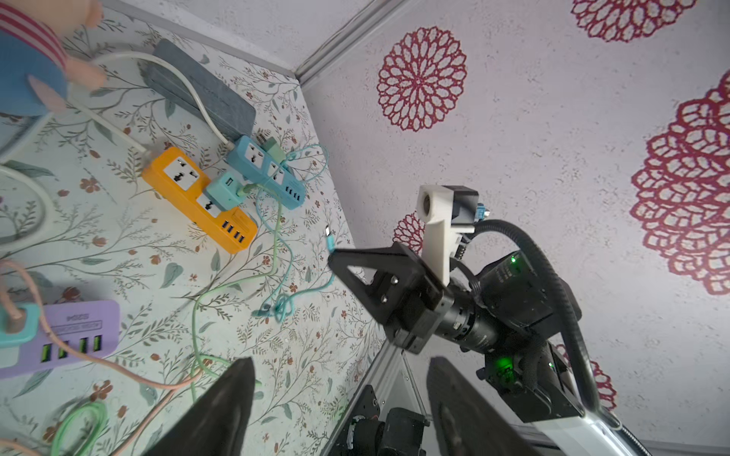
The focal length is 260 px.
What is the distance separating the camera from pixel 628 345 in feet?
1.70

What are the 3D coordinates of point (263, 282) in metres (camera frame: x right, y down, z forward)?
(-0.141, 0.089, 0.432)

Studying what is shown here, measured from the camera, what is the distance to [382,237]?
749 mm

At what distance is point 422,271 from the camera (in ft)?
0.73

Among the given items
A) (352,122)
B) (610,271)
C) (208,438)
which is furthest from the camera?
(352,122)

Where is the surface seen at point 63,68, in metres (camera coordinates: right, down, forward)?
(-0.275, -0.144, 0.247)

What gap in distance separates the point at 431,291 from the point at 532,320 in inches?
4.21

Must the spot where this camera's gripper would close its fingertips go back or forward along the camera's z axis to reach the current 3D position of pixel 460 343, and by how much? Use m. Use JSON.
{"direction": "forward", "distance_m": 0.151}

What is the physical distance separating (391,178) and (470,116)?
230 mm

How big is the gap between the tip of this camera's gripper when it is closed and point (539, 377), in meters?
0.25

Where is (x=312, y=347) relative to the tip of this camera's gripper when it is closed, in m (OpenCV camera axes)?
(-0.065, 0.165, 0.387)

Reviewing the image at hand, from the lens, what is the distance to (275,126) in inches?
21.74

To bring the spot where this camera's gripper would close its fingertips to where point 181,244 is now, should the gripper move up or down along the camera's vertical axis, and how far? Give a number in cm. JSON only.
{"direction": "up", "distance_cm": 2.7}

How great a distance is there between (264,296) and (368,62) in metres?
0.59

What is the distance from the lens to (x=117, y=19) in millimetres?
349

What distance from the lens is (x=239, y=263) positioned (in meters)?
0.40

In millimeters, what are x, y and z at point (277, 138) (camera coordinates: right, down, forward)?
(-150, -176, 547)

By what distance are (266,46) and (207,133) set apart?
1.022 ft

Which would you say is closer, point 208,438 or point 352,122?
point 208,438

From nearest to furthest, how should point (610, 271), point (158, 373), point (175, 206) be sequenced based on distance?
point (158, 373), point (175, 206), point (610, 271)

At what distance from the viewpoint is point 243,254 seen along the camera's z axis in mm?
411

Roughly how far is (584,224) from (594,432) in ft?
1.35

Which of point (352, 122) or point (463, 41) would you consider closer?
point (463, 41)

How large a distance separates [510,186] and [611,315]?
1.030 feet

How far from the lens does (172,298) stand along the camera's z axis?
318 millimetres

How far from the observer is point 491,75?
53.8 centimetres

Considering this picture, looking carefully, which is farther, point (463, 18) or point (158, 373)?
point (463, 18)
